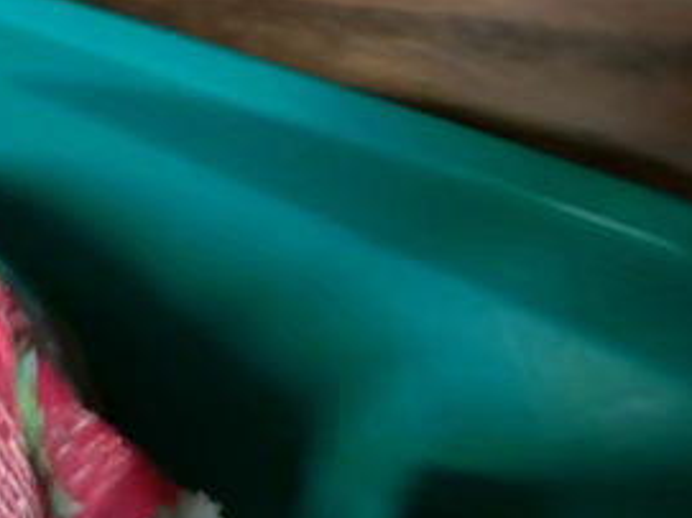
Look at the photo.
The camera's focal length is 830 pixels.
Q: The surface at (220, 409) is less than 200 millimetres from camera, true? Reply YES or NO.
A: YES
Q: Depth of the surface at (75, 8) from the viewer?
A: 109 millimetres
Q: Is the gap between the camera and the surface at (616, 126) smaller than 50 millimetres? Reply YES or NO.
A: NO
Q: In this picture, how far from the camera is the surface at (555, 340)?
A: 100 millimetres
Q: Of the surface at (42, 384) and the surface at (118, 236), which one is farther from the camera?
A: the surface at (118, 236)
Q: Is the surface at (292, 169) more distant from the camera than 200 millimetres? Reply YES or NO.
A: NO
